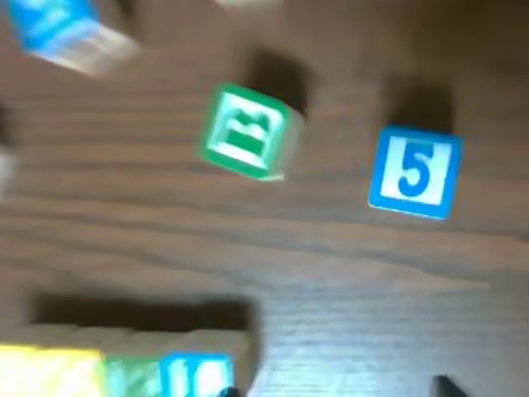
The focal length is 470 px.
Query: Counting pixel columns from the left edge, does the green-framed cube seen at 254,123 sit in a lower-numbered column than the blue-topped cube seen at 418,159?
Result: yes
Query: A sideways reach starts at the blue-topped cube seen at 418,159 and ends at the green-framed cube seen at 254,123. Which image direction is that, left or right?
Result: left
